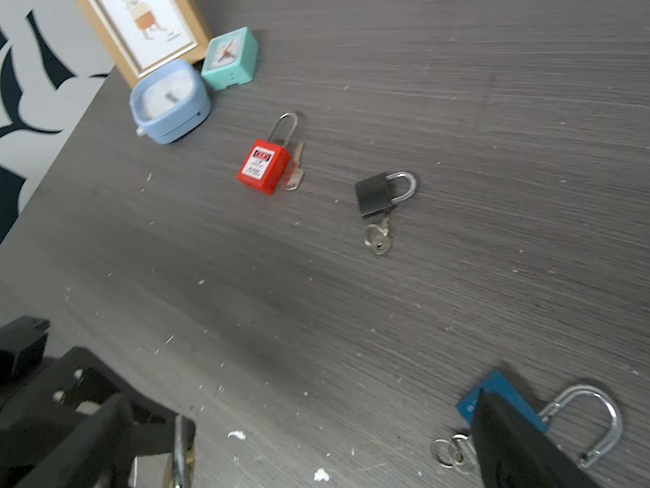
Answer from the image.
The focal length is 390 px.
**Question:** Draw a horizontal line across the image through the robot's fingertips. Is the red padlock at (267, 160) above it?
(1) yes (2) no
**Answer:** 1

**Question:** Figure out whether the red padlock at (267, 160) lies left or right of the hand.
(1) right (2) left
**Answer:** 2

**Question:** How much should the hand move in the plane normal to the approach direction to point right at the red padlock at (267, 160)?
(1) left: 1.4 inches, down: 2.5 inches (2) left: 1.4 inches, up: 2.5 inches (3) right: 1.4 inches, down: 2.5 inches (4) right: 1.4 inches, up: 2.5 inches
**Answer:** 1

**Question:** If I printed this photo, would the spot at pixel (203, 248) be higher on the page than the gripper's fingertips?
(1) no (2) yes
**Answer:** 2

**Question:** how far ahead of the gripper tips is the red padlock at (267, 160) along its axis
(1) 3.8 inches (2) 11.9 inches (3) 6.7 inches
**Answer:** 2

